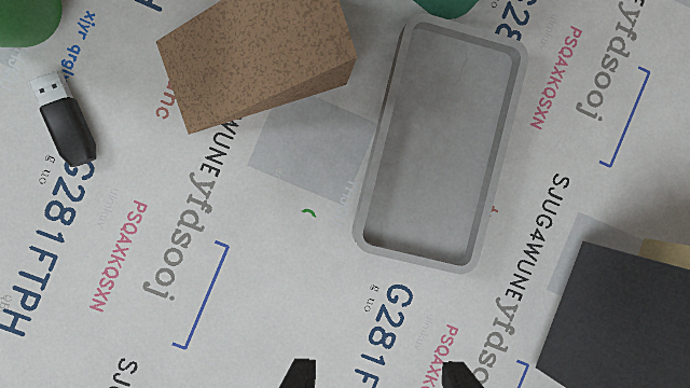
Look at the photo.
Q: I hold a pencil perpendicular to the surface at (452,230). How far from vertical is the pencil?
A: 0°.
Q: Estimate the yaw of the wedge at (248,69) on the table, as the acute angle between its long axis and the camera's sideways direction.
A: 18°.
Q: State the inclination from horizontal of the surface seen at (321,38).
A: 30°.
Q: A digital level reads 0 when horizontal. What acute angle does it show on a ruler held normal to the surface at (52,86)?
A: 90°.
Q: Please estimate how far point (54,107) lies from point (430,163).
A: 16.2 centimetres.
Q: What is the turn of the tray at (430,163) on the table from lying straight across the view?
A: 76°.
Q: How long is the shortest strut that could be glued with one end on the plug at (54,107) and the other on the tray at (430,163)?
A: 11.5 centimetres.
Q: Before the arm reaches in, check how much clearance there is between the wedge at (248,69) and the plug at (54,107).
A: 3.8 centimetres.
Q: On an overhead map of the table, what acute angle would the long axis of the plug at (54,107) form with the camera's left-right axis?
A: 68°.
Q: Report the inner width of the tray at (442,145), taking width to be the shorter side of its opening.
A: 5.0 centimetres.
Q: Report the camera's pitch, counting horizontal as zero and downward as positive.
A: 85°.
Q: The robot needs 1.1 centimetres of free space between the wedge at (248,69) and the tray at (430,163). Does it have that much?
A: Yes.
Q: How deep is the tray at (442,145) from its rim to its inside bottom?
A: 0.8 centimetres.
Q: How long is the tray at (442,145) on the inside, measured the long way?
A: 10.0 centimetres.
